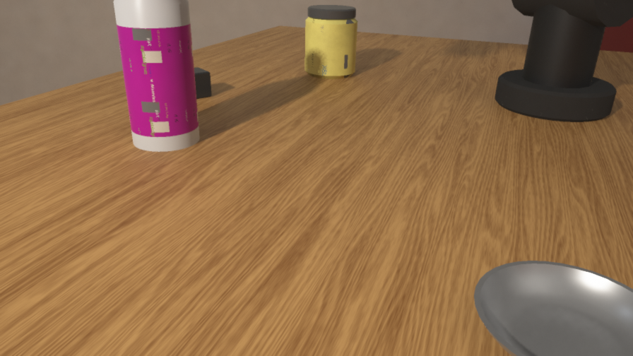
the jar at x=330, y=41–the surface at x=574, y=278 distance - 21.5 in
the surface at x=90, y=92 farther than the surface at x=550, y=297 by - 15.4 in
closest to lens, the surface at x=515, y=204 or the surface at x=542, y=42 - the surface at x=515, y=204
